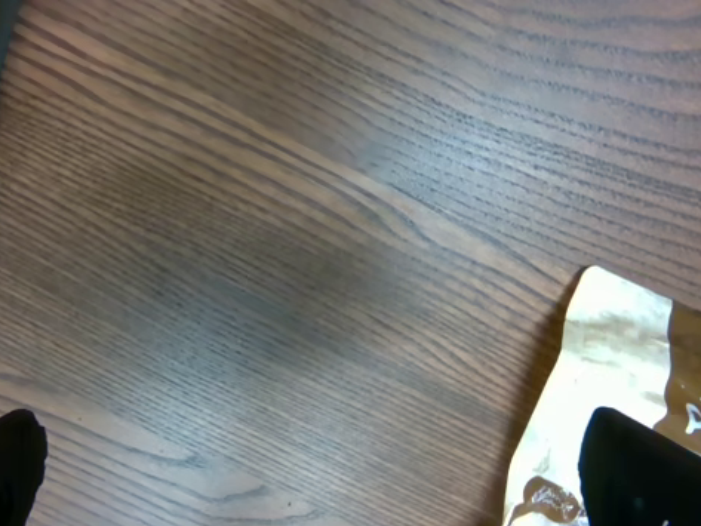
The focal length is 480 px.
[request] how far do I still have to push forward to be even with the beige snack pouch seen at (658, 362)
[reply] About 11.0 cm.
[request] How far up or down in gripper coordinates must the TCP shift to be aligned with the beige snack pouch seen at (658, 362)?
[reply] It's 6.5 cm down.
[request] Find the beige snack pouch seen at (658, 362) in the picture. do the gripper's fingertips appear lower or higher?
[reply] In the picture, the gripper's fingertips appear lower than the beige snack pouch seen at (658, 362).
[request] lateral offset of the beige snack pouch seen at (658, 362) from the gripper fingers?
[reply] Roughly 16.9 cm right.
